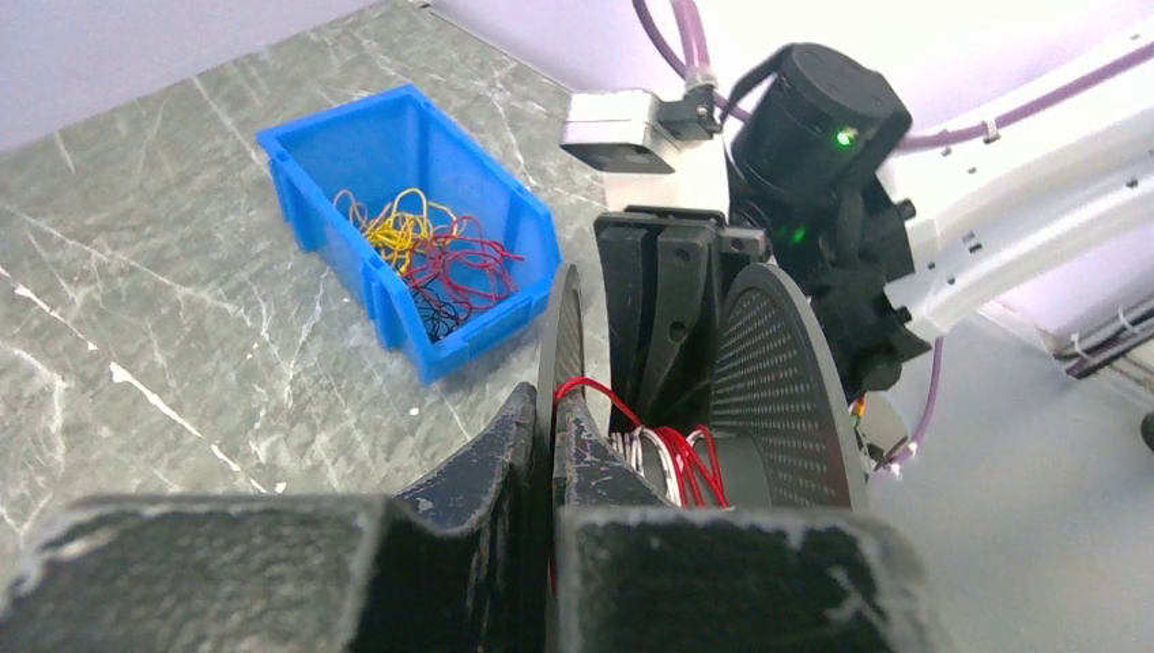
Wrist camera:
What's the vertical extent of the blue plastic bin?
11.1 cm
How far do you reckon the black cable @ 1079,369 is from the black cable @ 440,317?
71.0 cm
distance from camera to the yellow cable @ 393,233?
55.9 cm
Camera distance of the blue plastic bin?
56.3 cm
